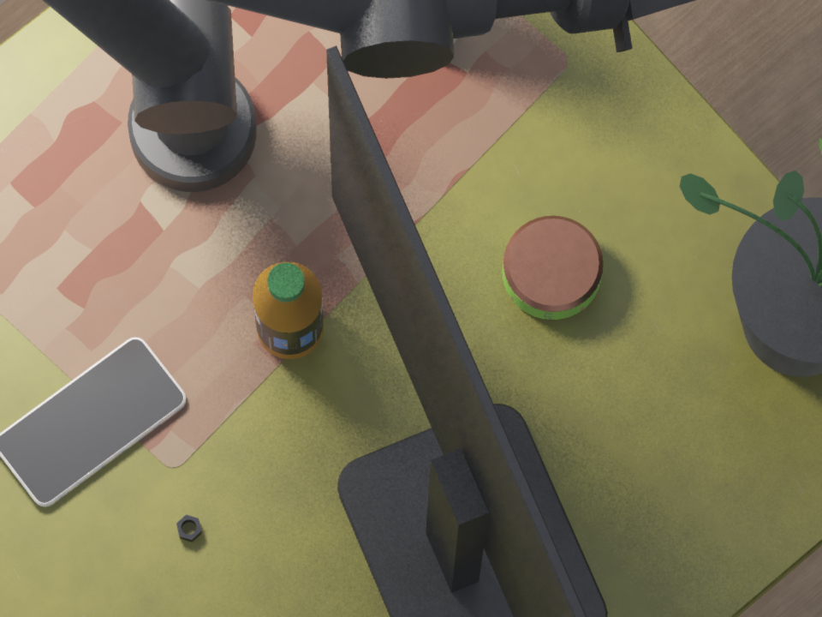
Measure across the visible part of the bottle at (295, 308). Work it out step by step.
True span ~ 5.6 cm
Endpoints: (254, 312), (322, 307)
Apparent span = sqrt((322 - 254)**2 + (312 - 307)**2) = 68 px
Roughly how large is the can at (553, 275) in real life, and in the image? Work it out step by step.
True span ~ 8.9 cm
Endpoints: (553, 215), (553, 319)
Apparent span = 319 - 215 = 104 px
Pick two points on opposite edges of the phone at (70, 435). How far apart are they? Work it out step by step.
True span ~ 15.5 cm
Endpoints: (16, 476), (164, 366)
Apparent span = sqrt((164 - 16)**2 + (476 - 366)**2) = 184 px
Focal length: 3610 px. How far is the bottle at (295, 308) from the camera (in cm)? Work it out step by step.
Distance from the camera = focal length * true span / apparent span = 3610 * 5.6 / 68 = 297.3 cm
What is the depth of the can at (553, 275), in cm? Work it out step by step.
Distance from the camera = focal length * true span / apparent span = 3610 * 8.9 / 104 = 308.9 cm
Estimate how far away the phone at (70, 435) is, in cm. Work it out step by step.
Distance from the camera = focal length * true span / apparent span = 3610 * 15.5 / 184 = 304.1 cm
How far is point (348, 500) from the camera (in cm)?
303.2
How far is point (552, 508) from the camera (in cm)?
303.1
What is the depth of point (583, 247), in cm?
306.7
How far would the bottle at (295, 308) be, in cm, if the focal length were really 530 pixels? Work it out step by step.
Distance from the camera = focal length * true span / apparent span = 530 * 5.6 / 68 = 43.6 cm
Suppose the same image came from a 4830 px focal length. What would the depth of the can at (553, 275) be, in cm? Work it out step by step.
Distance from the camera = focal length * true span / apparent span = 4830 * 8.9 / 104 = 413.3 cm
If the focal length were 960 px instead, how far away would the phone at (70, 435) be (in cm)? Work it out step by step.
Distance from the camera = focal length * true span / apparent span = 960 * 15.5 / 184 = 80.9 cm
